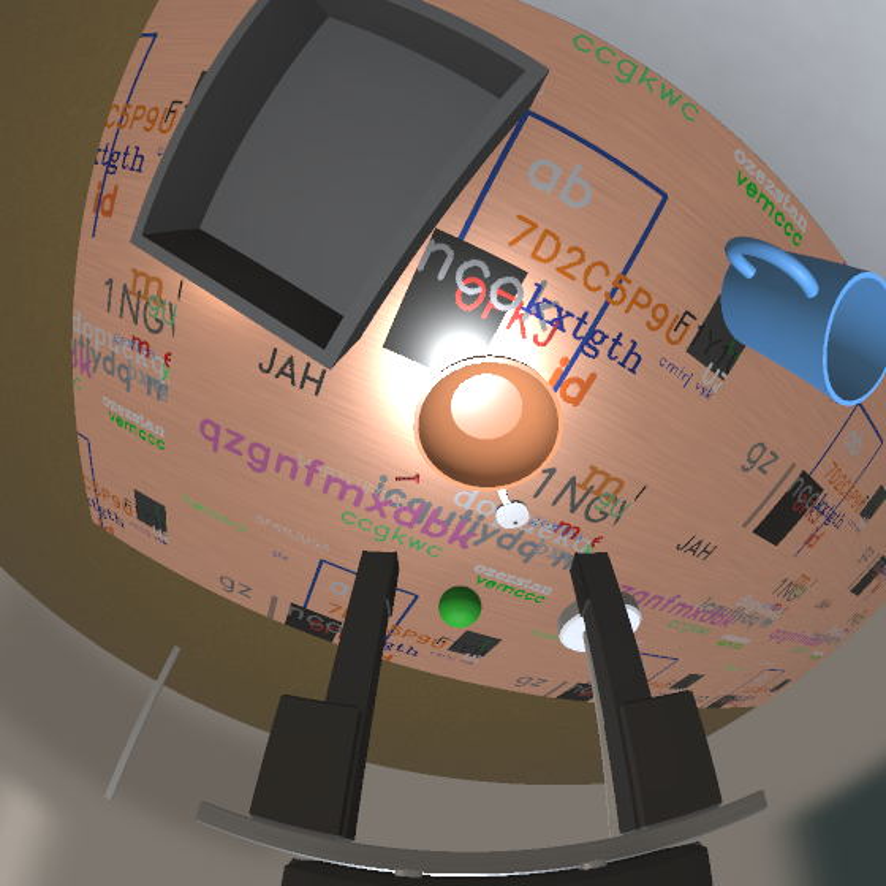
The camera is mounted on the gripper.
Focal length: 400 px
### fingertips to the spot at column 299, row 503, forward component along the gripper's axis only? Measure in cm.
14.9

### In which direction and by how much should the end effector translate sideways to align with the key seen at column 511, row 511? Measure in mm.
right 33

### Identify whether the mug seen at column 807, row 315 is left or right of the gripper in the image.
right

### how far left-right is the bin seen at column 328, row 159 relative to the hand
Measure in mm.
left 91

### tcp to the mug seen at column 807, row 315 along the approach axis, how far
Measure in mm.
62

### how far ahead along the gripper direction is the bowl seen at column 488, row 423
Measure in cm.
14.5

